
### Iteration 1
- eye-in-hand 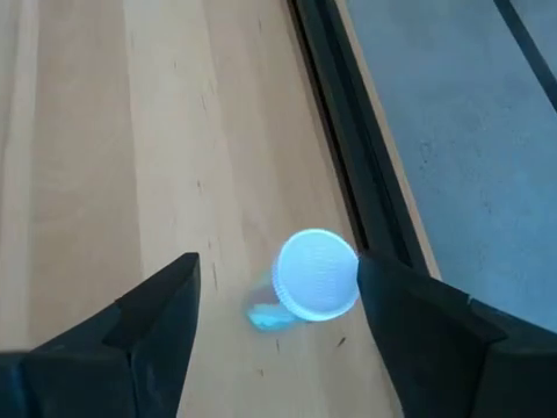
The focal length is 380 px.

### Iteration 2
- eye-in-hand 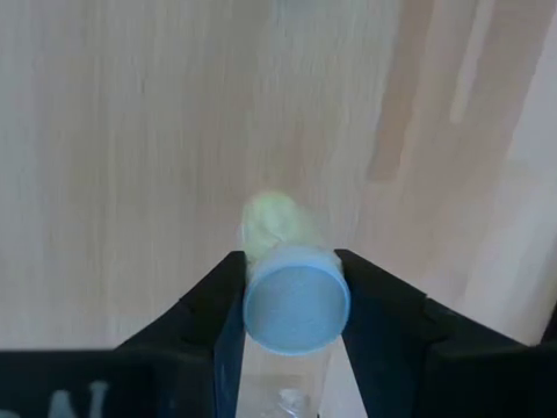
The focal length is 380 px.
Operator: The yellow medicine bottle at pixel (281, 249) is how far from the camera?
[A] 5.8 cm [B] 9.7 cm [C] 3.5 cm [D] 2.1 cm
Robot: B
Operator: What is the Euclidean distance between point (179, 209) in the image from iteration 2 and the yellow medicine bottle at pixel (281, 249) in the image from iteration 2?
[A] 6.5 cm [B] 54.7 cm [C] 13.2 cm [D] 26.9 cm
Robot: A
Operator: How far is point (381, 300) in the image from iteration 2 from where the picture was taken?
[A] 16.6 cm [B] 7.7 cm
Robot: B
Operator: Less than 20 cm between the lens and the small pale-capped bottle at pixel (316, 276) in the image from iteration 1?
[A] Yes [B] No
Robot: A
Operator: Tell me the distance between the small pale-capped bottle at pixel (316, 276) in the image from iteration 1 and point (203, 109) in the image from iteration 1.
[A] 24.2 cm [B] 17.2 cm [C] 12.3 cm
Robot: C
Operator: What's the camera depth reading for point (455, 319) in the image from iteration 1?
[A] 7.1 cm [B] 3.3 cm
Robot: A
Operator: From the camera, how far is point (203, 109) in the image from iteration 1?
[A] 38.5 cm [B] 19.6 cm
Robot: B
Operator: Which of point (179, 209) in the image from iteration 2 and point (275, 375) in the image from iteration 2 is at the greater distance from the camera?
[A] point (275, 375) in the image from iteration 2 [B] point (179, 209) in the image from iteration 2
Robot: A
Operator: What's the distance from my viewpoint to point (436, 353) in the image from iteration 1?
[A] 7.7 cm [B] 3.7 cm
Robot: A
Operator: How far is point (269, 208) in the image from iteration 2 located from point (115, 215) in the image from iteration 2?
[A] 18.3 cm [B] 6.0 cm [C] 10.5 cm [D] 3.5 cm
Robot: B
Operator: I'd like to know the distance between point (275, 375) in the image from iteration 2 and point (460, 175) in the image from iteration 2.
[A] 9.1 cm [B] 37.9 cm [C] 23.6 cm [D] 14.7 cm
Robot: C
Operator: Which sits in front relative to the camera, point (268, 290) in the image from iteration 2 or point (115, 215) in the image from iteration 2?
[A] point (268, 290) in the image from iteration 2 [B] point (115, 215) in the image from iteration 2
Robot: A
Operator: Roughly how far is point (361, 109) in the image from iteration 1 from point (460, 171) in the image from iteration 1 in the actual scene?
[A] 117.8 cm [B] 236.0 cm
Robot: A
